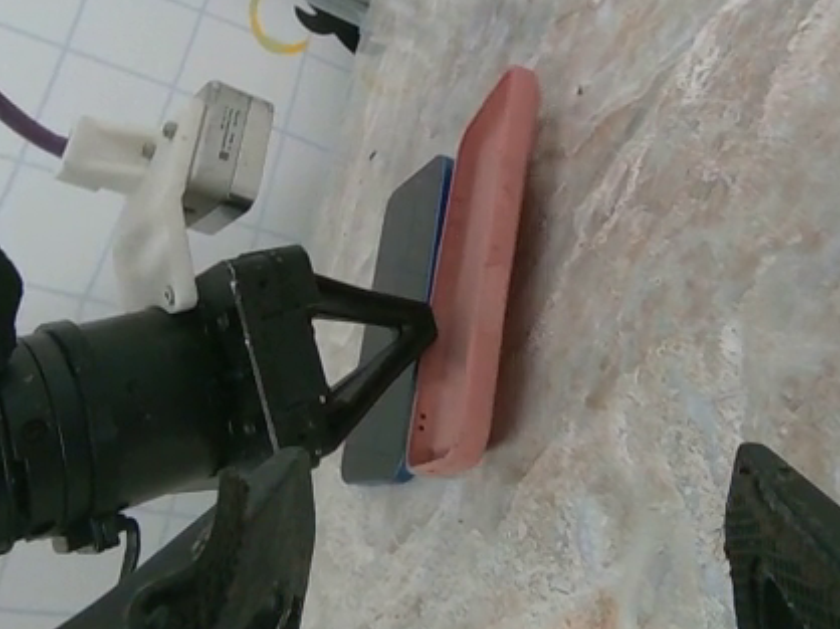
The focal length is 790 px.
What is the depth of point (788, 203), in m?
0.19
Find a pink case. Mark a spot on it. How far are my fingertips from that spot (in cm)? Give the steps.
Where the fingertips would meet: pixel (522, 489), depth: about 9.5 cm
Pink case: pixel (483, 216), depth: about 29.3 cm
Forward = object depth - fingertip depth = 29.3 - 9.5 = 19.8 cm
Right of the fingertips: about -1.1 cm
Down from the fingertips: about -3.0 cm
Distance = sqrt(forward^2 + right^2 + down^2) = sqrt(19.8^2 + (-1.1)^2 + (-3.0)^2) = 20.1 cm
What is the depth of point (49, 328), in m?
0.22
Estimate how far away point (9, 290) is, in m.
0.20
